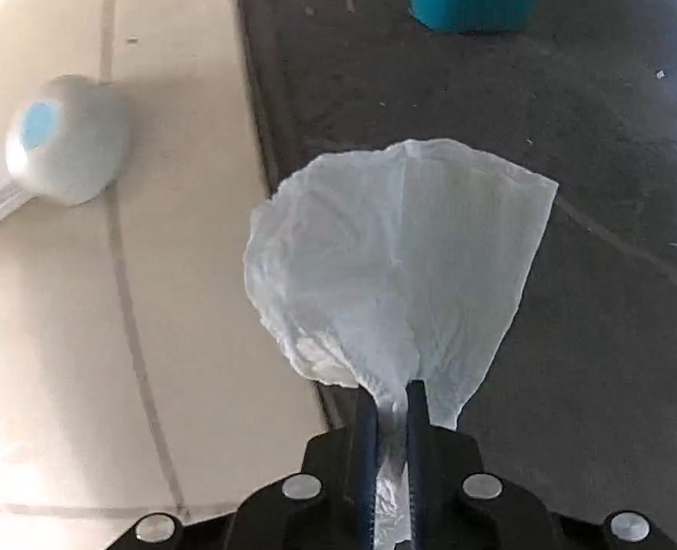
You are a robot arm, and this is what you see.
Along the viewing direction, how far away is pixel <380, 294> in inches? 4
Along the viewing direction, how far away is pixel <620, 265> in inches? 8
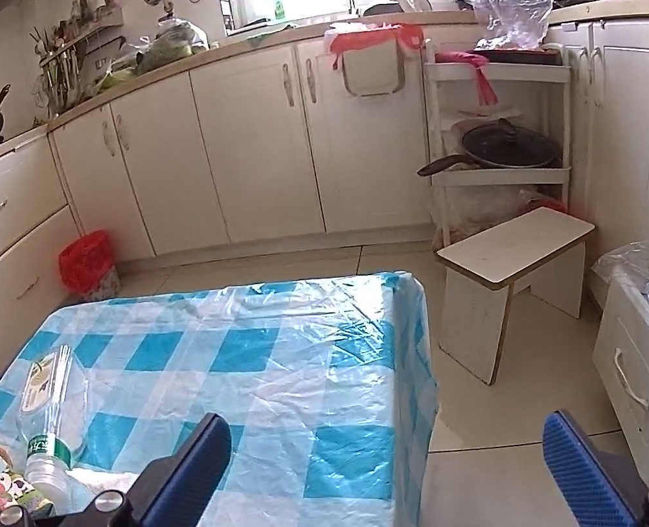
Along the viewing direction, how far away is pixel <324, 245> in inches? 56
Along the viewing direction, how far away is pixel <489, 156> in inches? 38
